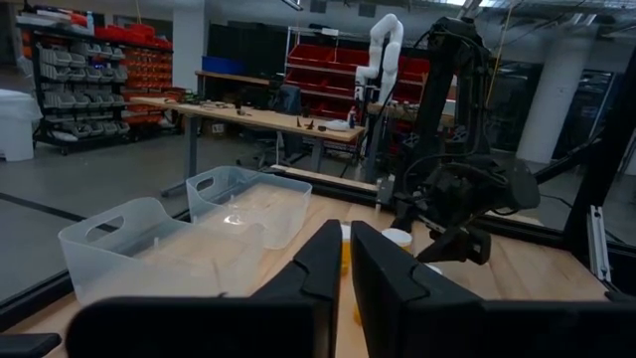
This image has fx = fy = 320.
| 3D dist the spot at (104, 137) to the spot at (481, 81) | 4.22m |
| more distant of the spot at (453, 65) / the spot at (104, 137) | The spot at (104, 137) |
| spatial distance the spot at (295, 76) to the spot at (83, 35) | 2.30m |
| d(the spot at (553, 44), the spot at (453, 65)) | 5.15m |
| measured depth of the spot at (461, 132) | 0.57m |
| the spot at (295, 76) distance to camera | 3.89m |
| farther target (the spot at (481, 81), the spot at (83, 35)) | The spot at (83, 35) |
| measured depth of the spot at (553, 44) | 4.44m |
